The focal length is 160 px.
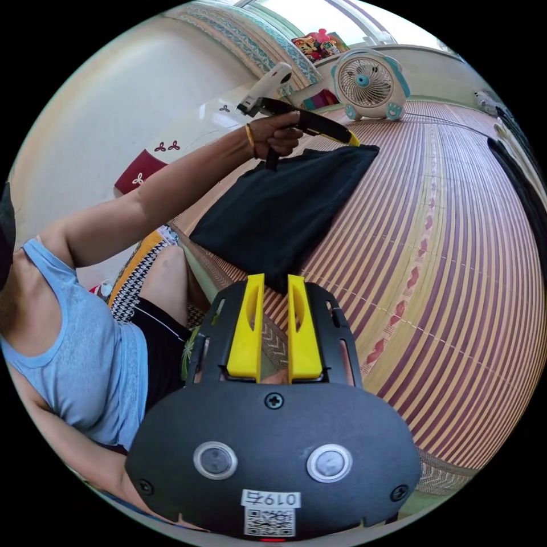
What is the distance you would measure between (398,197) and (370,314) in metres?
0.265

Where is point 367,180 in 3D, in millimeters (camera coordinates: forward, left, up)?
(339, -244, 255)

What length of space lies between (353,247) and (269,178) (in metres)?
0.582

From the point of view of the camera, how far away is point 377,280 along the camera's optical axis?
0.725ft

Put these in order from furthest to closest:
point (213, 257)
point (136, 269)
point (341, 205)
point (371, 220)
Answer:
point (136, 269) → point (213, 257) → point (341, 205) → point (371, 220)

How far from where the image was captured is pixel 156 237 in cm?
106.6

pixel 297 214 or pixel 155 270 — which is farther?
pixel 155 270

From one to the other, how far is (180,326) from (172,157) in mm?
1874

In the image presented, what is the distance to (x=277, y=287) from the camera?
0.332m

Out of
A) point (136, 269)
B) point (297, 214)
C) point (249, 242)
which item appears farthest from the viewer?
point (136, 269)

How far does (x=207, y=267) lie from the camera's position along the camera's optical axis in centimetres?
64.6

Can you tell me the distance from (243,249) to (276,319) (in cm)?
27.0

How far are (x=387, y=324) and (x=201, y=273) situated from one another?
2.369 ft

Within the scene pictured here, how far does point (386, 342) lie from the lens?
6.72 inches

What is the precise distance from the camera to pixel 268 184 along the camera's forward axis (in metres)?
0.634

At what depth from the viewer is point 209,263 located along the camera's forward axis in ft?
2.130

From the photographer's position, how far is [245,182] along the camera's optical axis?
0.834 meters

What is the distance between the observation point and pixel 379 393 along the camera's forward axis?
5.54 inches

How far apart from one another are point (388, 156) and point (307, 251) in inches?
16.45

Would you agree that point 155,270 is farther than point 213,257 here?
Yes

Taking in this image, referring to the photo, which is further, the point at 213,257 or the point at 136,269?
the point at 136,269

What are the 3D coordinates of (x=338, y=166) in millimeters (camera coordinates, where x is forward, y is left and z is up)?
(413, -197, 350)

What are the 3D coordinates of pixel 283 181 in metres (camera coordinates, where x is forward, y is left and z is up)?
(0.567, -0.030, 0.376)
